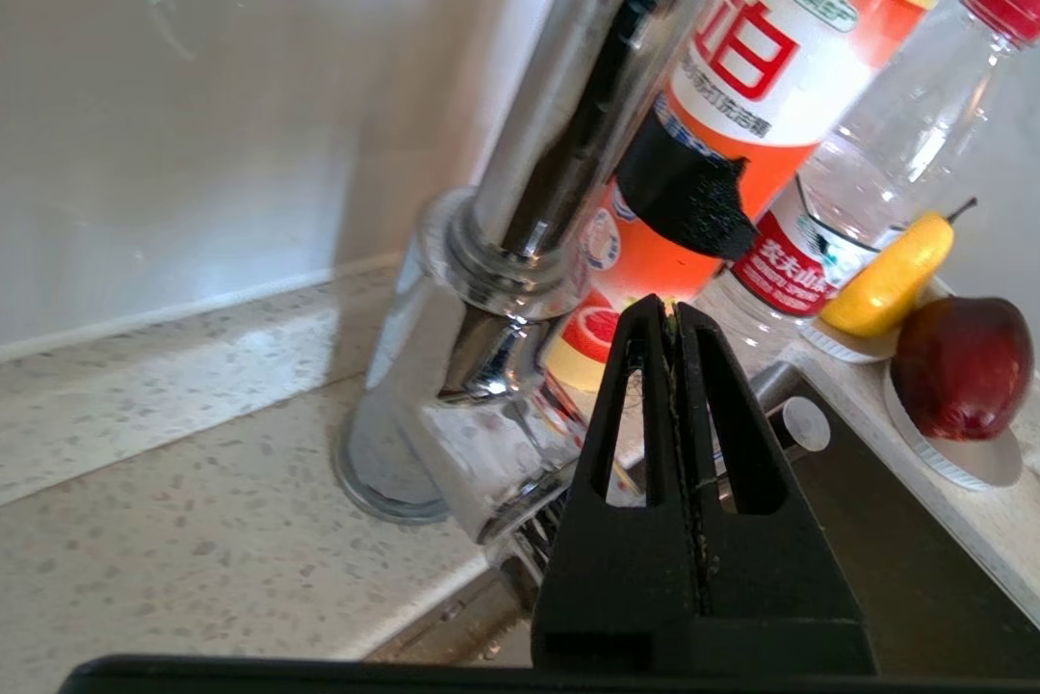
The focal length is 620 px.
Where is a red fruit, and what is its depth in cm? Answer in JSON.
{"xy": [964, 360], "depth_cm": 34.9}
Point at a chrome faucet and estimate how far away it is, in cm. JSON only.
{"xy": [458, 446], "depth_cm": 16.1}
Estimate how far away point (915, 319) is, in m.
0.38
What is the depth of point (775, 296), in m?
0.28
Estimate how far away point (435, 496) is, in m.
0.21
